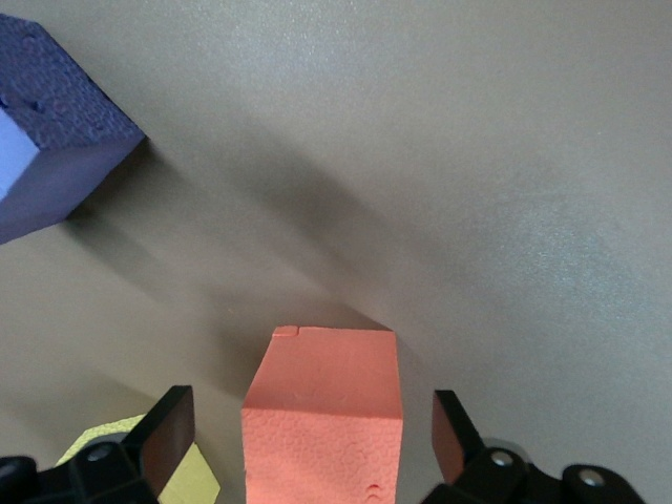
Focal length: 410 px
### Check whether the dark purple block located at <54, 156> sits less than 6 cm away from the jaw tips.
No.

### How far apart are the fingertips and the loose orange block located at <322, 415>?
1.8 cm.

